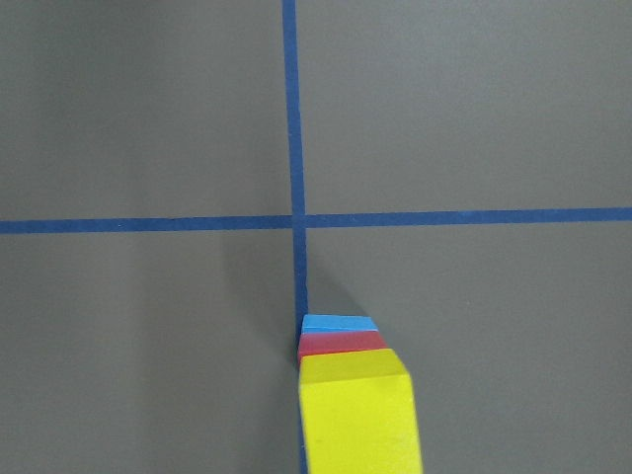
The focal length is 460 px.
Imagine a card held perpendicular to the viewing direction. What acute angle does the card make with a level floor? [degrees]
1 deg
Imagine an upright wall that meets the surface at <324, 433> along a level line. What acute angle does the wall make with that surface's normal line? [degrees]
2 deg
